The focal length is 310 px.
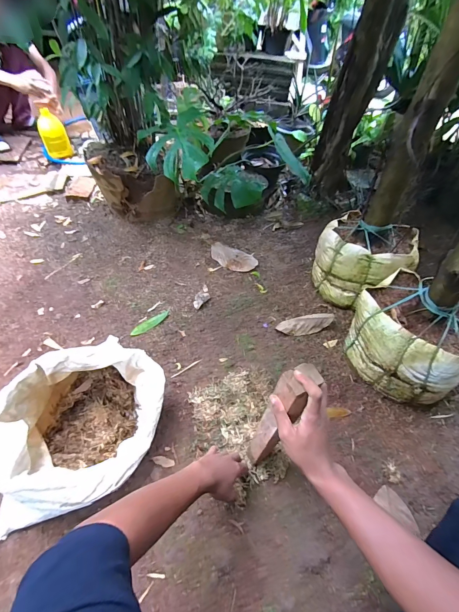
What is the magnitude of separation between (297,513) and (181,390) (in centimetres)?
39.4

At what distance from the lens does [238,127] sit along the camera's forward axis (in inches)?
59.57

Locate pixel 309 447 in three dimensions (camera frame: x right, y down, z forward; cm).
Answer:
(11.6, 20.4, 44.5)

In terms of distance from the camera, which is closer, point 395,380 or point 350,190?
point 395,380

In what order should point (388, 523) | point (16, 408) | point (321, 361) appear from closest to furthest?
point (388, 523) < point (16, 408) < point (321, 361)

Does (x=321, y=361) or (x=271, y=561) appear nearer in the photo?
(x=271, y=561)

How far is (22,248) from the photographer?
123.5cm

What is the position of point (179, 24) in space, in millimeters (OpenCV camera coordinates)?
(-160, -909, 991)

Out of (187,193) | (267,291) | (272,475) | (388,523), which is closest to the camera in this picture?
(388,523)

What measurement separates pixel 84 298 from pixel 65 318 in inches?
3.78

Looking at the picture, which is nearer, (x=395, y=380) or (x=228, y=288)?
(x=395, y=380)

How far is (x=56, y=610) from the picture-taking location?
23.4 centimetres

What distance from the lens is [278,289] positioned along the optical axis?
45.00 inches

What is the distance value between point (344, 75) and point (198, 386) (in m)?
1.335

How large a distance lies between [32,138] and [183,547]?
2465mm

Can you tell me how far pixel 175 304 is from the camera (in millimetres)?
1059

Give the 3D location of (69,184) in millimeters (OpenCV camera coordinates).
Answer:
(-806, -609, 1546)

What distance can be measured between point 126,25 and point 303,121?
1486 millimetres

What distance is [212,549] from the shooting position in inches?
23.62

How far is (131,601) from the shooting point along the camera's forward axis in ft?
0.835

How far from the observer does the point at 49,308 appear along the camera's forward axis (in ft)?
3.375

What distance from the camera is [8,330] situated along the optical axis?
95.1 centimetres

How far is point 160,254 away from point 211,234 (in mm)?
261
